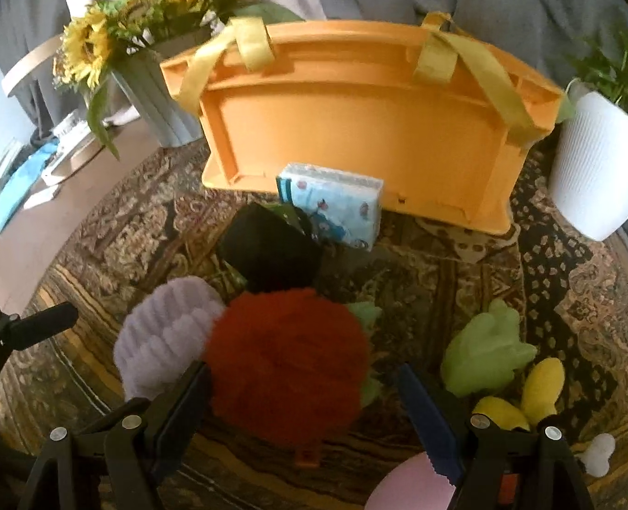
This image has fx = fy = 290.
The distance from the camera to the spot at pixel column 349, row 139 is 20.0cm.
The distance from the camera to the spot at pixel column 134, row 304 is 19.7cm.
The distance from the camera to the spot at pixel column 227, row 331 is 11.4cm.
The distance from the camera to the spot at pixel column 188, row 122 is 34.2cm.
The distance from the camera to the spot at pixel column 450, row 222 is 21.1cm.
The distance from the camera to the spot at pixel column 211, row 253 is 22.4cm.
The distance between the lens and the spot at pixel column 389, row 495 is 9.3cm.
